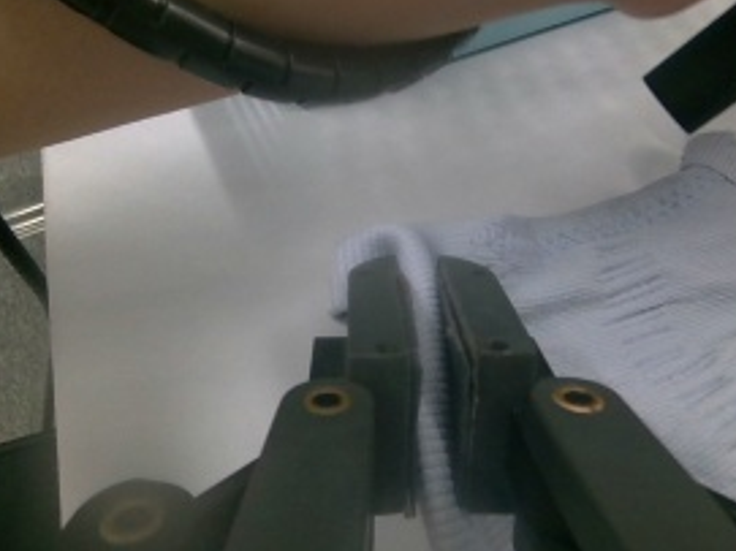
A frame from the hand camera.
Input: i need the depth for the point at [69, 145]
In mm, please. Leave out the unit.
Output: 228
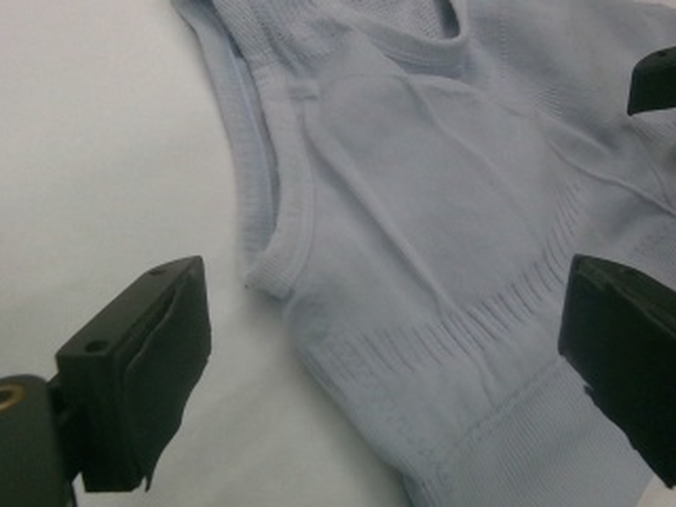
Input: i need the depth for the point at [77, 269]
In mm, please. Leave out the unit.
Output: 159
